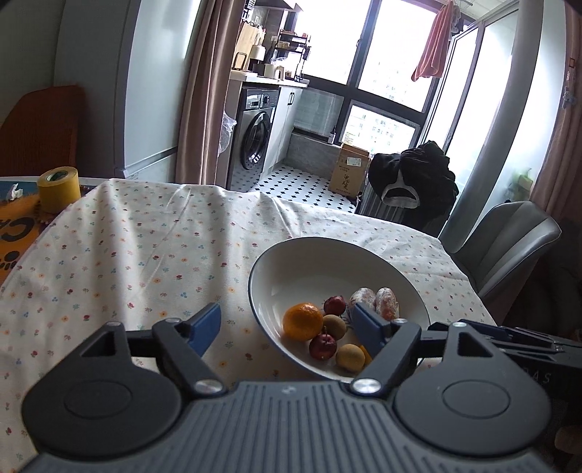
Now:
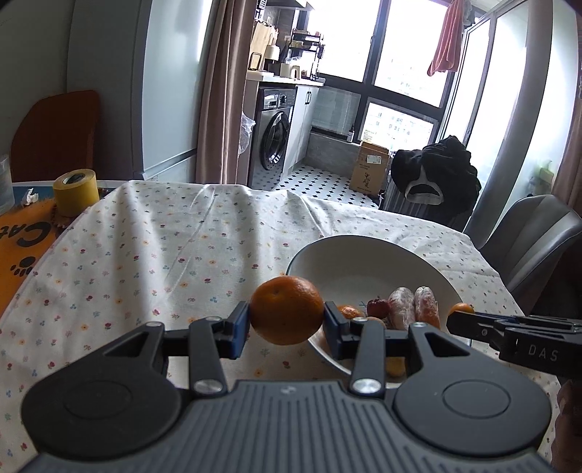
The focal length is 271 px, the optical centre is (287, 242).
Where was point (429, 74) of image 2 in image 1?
[413, 79]
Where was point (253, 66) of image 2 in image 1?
[237, 66]
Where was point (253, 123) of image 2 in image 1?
[234, 122]
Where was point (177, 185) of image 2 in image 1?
[155, 184]
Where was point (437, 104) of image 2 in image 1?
[420, 108]
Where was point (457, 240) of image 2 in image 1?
[427, 244]
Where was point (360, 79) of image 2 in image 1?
[344, 81]
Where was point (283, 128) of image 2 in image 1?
[264, 128]
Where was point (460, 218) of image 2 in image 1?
[436, 222]
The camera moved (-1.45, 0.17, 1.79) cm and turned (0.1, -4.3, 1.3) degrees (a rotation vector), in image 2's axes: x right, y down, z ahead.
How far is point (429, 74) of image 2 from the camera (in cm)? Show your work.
Same point in image 1: (413, 79)
Lens distortion: too large to triangulate
Depth ≈ 166.2 cm
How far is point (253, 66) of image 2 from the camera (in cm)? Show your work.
Same point in image 1: (237, 66)
Lens distortion: too large to triangulate
Depth ≈ 139.5 cm
